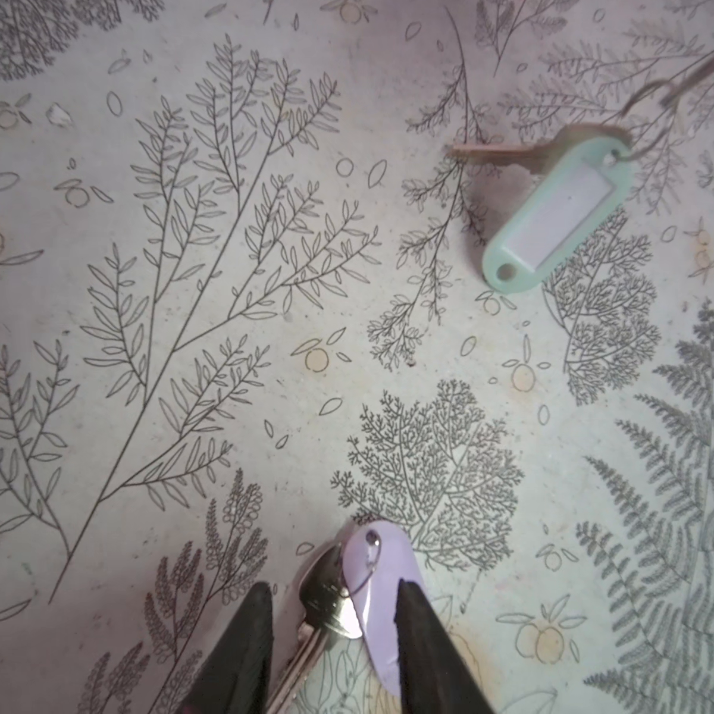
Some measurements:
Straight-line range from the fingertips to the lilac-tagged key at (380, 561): 30 mm.
